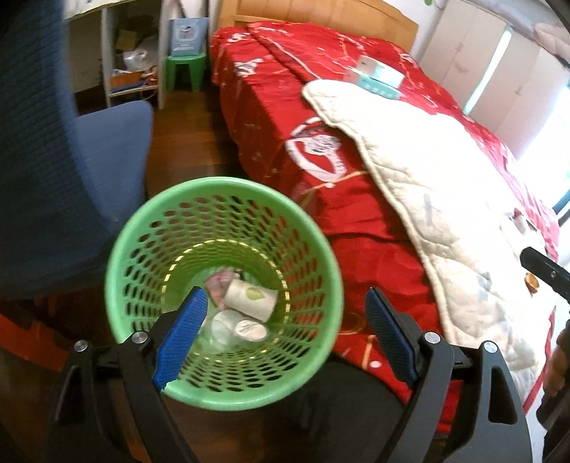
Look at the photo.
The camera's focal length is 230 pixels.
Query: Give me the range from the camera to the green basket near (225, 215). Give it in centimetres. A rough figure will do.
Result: The camera is 33 cm from the green basket near (225, 215).
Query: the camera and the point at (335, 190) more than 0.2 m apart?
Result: Yep.
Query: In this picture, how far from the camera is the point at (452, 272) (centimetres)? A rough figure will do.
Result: I'd estimate 21 cm.
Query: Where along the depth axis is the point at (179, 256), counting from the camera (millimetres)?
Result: Maybe 408 mm.
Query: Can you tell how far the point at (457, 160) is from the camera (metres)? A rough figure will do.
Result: It's about 0.42 m away.
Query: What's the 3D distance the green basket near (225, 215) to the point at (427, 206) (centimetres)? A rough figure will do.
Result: That's roughly 28 cm.
